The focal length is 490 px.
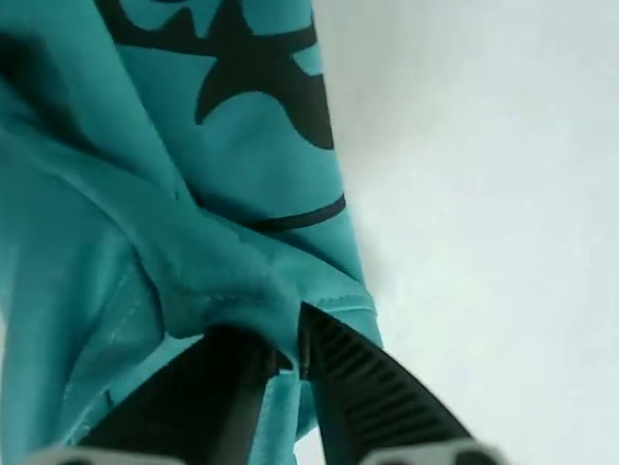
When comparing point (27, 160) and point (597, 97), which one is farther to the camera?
point (597, 97)

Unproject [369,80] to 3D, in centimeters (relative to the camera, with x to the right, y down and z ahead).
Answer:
(1.8, -4.5, 14.7)

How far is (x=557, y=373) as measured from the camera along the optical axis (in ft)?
0.668

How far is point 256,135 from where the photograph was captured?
0.136 m

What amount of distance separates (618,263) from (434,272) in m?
0.081

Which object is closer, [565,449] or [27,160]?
[27,160]

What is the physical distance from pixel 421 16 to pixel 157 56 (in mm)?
76

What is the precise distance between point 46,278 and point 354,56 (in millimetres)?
102

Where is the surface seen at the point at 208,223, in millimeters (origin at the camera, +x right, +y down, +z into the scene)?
(-27, -2, 134)

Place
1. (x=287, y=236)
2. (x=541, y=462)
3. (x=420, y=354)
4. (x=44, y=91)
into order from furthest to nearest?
(x=541, y=462) → (x=420, y=354) → (x=287, y=236) → (x=44, y=91)

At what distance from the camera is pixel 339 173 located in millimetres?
147

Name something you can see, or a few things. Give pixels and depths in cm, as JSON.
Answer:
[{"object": "teal shirt", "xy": [179, 200], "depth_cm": 13.4}]

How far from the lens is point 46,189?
0.125 meters

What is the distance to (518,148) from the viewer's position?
0.167 metres

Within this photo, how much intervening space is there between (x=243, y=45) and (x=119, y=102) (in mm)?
34

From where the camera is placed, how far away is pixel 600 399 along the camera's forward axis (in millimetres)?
216

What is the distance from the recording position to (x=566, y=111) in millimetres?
168

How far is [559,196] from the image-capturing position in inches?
6.98
